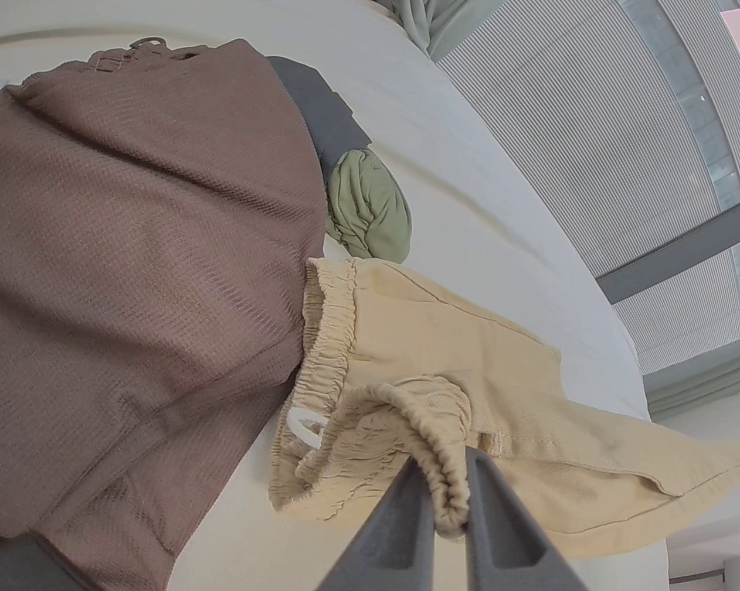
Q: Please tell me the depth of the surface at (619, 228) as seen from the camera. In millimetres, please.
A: 1072 millimetres.
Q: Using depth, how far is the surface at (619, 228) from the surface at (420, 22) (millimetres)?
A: 1196 millimetres.
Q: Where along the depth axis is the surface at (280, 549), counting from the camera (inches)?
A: 6.0 inches.
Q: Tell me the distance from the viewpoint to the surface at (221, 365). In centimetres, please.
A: 15.0 centimetres.
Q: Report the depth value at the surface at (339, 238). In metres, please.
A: 0.292 metres.
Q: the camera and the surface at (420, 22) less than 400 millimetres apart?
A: No.
